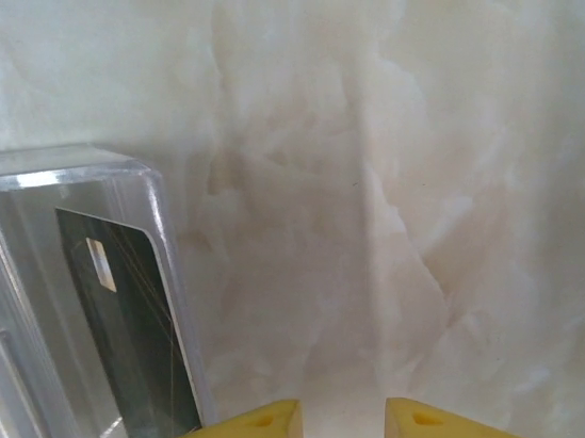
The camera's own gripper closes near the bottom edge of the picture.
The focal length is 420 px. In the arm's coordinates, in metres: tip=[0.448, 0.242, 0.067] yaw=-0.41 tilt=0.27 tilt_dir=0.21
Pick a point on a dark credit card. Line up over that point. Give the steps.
Dark credit card: at (129, 321)
Where the gripper would land: (307, 316)
Error right in the image ≈ -0.053 m
Error up in the image ≈ 0.009 m
Image right, in the arm's axes = (cos(yaw), sin(yaw)) = (cos(-0.41), sin(-0.41)) = (0.917, -0.399)
Image up, in the arm's axes = (-sin(yaw), cos(yaw)) = (0.399, 0.917)
Move = error right * image right + error up * image up = -0.053 * (0.917, -0.399) + 0.009 * (0.399, 0.917) = (-0.045, 0.029) m
New position = tip + move = (0.448, 0.242) + (-0.045, 0.029) = (0.403, 0.271) m
Distance to move = sqrt((-0.045)^2 + 0.029^2) = 0.054 m
Lined up before moving (within 0.02 m)? 0.054 >= 0.02, so no
